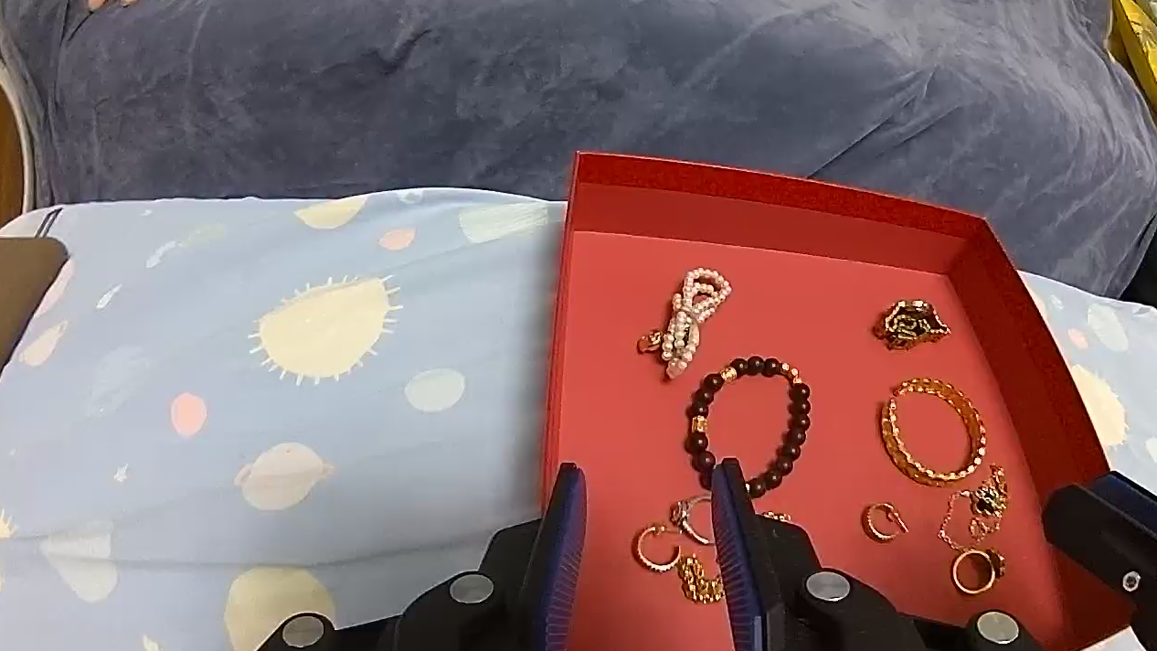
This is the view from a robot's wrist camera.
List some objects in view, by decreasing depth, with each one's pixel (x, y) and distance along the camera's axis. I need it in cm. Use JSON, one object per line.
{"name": "white pearl bracelet", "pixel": [704, 290], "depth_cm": 27.0}
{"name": "gold bracelet", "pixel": [913, 469], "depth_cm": 22.8}
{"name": "gold chain", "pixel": [989, 500], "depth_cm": 22.4}
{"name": "dark bead bracelet", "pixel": [696, 443], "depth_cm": 21.8}
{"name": "gold ring", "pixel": [681, 510], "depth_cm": 20.2}

